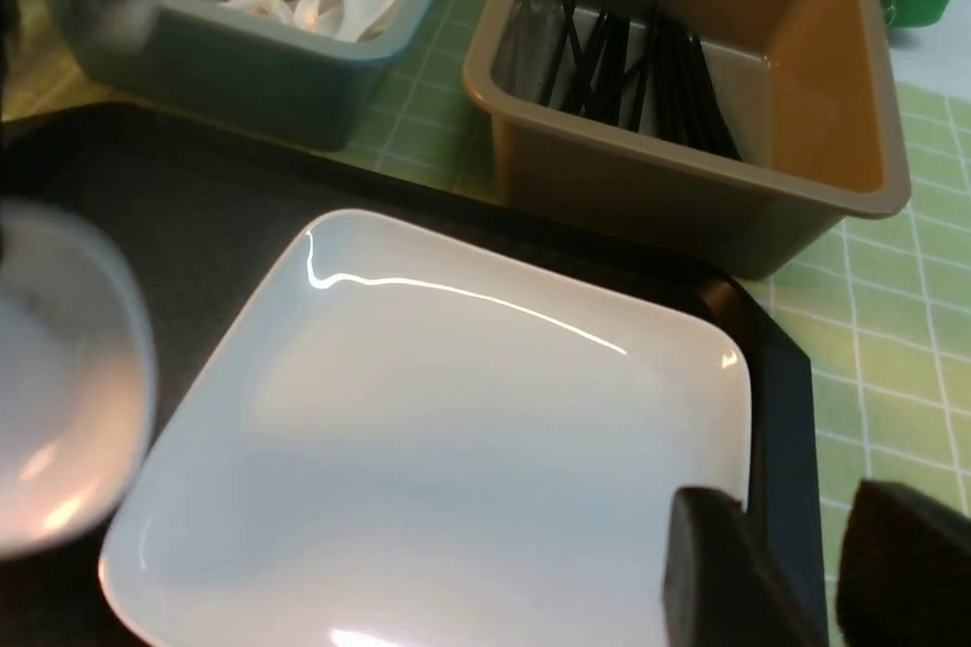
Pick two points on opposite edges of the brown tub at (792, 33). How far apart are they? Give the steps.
True size ≈ 21.4 cm
Edges: (492, 127), (899, 127)
Size in the image = 899 - 492 = 407 px
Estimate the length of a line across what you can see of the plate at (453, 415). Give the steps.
True size ≈ 26.1 cm
Edges: (166, 428), (749, 428)
Size in the image = 749 - 166 = 583 px
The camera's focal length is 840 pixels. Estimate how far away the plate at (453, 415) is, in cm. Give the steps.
Depth = focal length × true size / size in the image = 840 × 26.1 / 583 = 37.6 cm
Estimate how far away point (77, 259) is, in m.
0.296
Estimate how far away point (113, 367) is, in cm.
30.3
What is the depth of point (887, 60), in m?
0.488
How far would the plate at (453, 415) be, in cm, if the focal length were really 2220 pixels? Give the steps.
Depth = focal length × true size / size in the image = 2220 × 26.1 / 583 = 99.4 cm
